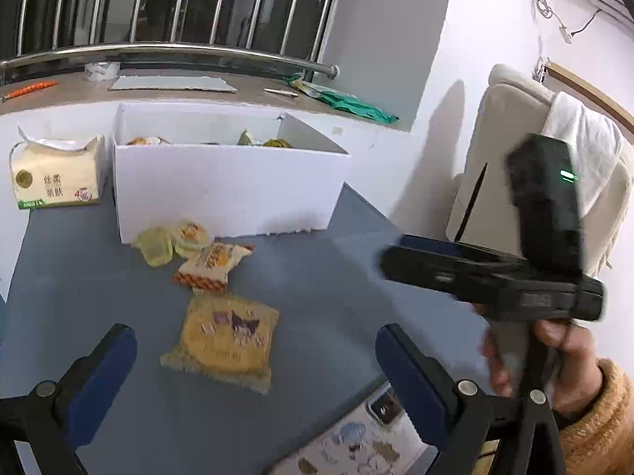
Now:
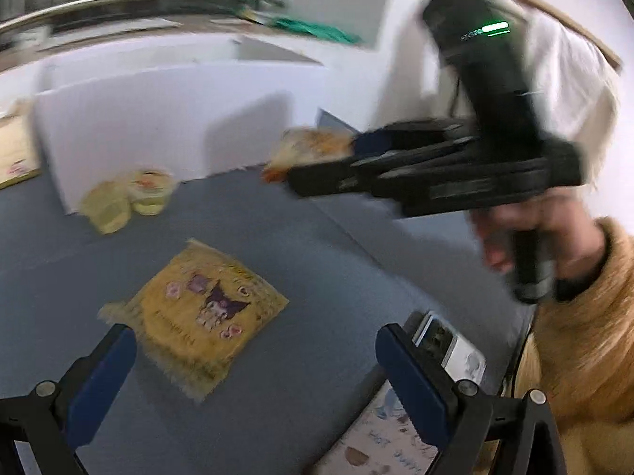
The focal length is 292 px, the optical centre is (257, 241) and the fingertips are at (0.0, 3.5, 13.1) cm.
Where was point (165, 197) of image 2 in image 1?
[201, 248]
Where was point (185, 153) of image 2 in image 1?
[223, 215]
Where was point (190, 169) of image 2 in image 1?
[225, 228]
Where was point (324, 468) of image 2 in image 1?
[279, 469]
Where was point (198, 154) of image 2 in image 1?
[233, 217]
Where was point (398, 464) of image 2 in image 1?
out of view
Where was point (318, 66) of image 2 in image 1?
[346, 154]
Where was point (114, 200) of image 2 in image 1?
[162, 242]
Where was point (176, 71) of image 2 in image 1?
[225, 149]
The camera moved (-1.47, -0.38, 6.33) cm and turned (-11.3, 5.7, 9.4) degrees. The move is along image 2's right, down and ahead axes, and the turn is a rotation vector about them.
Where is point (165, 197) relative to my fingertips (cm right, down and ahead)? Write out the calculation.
Same point in image 1: (201, 248)
Lens distortion: small
Without the rotation = (201, 248) rotated by (11.3, -5.7, -9.4) degrees = (167, 202)
Disparity in y = 202 - 197 = 5 px, too small to triangulate
Estimated depth ~ 22.5 cm
Right of the camera ~ -7.4 cm
Down from the camera ~ -3.5 cm
From the fingertips = (right, down, depth) - fingertips = (-7.4, -3.5, 22.5) - (0.0, 3.5, 13.1) = (-7.4, -7.0, 9.4) cm
Between the fingers? no
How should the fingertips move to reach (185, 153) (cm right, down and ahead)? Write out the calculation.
Same point in image 1: (223, 215)
Lens distortion: too large to triangulate
Estimated depth ~ 25.4 cm
Right of the camera ~ -6.6 cm
Down from the camera ~ -8.0 cm
From the fingertips = (right, down, depth) - fingertips = (-6.6, -8.0, 25.4) - (0.0, 3.5, 13.1) = (-6.6, -11.5, 12.3) cm
Between the fingers? no
